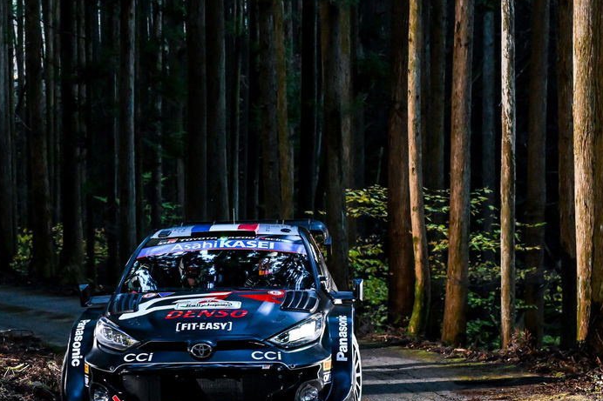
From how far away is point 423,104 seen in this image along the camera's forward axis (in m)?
27.2

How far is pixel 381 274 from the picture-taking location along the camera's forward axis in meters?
28.0

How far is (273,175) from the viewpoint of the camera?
2309 cm

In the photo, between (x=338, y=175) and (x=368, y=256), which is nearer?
(x=338, y=175)

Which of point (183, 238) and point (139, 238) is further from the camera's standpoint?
point (139, 238)

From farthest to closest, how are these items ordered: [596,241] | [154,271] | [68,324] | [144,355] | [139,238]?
[139,238]
[68,324]
[596,241]
[154,271]
[144,355]

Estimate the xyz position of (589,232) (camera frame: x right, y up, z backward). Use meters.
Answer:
(3.22, -0.36, -12.04)

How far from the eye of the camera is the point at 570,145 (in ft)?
65.9

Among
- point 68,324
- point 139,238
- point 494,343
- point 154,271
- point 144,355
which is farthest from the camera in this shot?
point 139,238

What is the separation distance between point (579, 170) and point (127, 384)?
6.30m

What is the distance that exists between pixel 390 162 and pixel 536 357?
816 centimetres

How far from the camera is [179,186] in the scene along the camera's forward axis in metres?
48.0

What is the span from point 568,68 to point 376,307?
26.8 feet

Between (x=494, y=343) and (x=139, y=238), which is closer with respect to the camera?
(x=494, y=343)

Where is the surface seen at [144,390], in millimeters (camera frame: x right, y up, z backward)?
(-1236, -1503, -8105)

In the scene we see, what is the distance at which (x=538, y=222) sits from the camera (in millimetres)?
22016

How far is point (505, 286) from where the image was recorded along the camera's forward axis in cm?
1764

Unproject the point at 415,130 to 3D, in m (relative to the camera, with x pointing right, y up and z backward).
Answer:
(2.00, 1.23, -18.66)

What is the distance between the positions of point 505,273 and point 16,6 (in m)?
42.2

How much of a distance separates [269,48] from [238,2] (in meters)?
15.0

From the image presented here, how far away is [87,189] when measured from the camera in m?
30.9

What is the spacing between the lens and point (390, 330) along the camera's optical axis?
1995 centimetres

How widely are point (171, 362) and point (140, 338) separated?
1.17 ft
